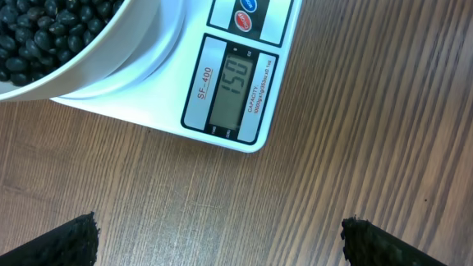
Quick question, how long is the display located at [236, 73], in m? Approx. 0.051 metres.
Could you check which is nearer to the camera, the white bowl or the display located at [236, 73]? The white bowl.
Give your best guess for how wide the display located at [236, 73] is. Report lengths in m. Approx. 0.020 metres.
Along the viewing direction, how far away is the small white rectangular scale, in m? Approx. 0.187 metres.
